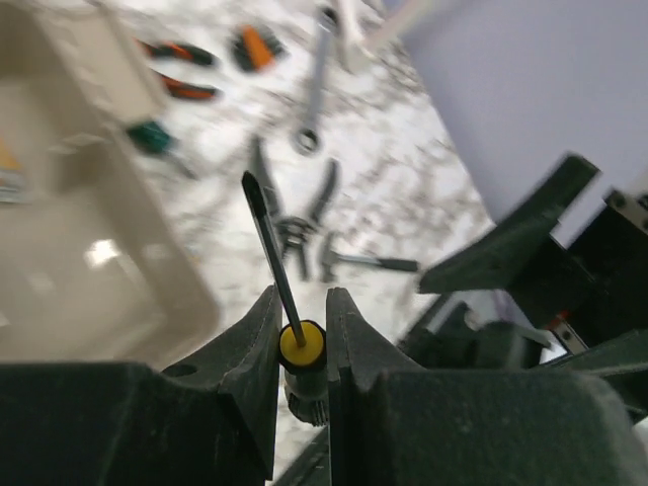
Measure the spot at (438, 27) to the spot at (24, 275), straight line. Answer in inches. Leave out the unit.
25.2
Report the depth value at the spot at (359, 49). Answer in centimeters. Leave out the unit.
52.7
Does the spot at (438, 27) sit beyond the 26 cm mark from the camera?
Yes.
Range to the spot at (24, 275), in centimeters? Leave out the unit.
31.4
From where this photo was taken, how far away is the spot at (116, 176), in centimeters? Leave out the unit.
30.0
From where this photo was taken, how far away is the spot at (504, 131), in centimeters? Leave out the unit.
64.2
